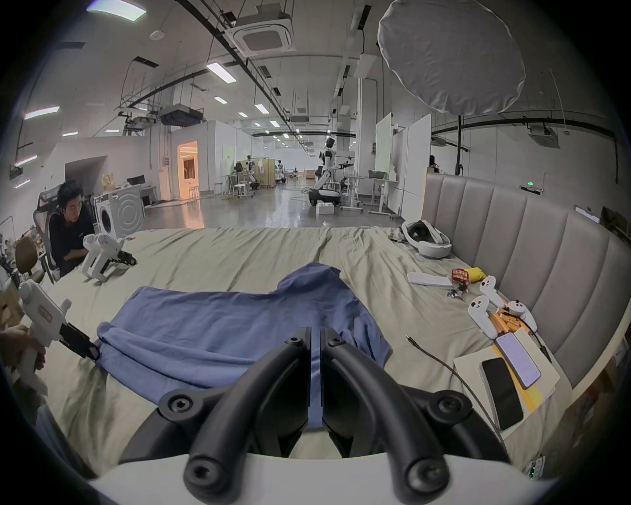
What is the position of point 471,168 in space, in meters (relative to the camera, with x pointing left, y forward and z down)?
(-6.446, 5.441, -3.519)

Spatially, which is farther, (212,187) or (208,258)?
(212,187)

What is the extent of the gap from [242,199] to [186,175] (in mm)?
3416

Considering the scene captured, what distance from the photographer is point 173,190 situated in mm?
5658

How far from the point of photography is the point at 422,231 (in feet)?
2.618

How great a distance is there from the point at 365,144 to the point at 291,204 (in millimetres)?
3033

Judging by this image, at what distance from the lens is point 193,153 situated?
5.488 metres

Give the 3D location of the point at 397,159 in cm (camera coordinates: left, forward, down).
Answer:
(-164.8, 322.2, -186.6)

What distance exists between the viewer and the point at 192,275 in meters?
0.508

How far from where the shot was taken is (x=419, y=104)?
456.2cm

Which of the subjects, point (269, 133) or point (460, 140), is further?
point (269, 133)

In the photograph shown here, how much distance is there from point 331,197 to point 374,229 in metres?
3.032

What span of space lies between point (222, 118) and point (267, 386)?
8.404 metres

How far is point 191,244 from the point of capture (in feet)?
2.408

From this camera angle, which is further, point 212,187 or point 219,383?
point 212,187

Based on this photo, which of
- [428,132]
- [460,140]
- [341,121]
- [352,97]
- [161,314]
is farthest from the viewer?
[341,121]

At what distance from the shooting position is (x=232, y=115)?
5546 millimetres

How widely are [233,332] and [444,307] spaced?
0.509 m

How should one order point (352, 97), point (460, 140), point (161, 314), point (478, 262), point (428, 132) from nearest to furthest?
point (161, 314)
point (478, 262)
point (460, 140)
point (428, 132)
point (352, 97)

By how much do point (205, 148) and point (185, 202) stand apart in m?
2.239

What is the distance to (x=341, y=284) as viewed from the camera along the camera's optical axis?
468mm

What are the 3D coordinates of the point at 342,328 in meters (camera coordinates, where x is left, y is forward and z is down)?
(-0.054, 0.351, 0.150)

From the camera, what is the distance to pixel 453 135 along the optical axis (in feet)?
18.668
